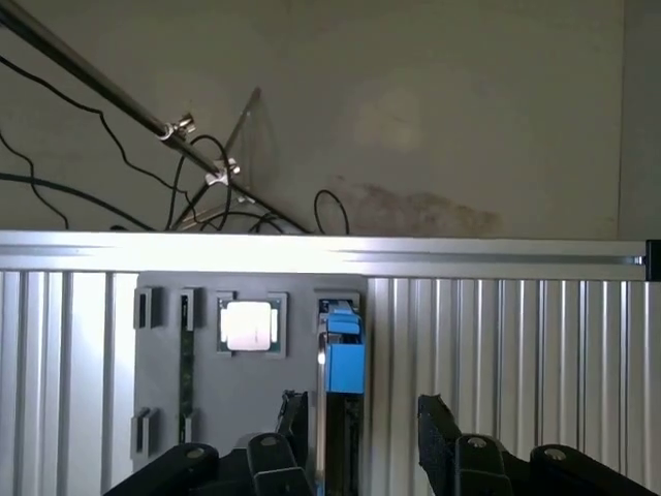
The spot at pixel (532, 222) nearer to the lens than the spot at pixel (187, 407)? No.
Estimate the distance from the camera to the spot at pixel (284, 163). About 1.22 m.
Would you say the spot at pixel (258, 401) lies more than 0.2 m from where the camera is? Yes.
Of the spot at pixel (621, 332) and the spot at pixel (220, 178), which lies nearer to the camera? The spot at pixel (621, 332).
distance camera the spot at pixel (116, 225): About 1.21 m.
